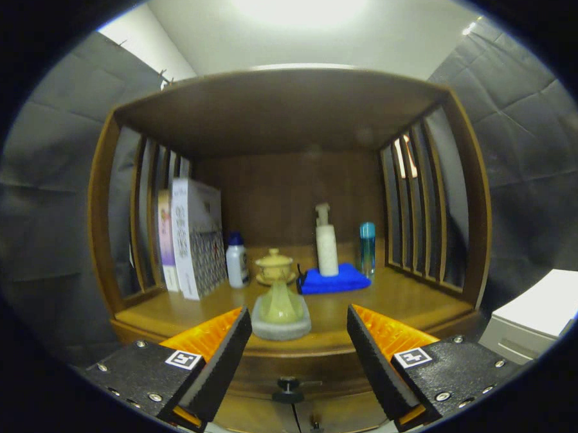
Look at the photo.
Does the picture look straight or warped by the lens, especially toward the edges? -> Warped, like a fisheye view
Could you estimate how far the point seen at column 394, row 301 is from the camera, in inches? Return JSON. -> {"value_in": 10.9}
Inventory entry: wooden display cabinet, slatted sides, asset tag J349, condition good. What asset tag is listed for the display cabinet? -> J349
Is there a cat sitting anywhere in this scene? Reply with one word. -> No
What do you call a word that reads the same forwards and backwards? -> A palindrome
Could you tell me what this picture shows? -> A gripper with orange-and-black fingers faces a wooden shelf unit holding boxes, bottles, a lidded pot, a blue cloth and a pale green object on a light base.
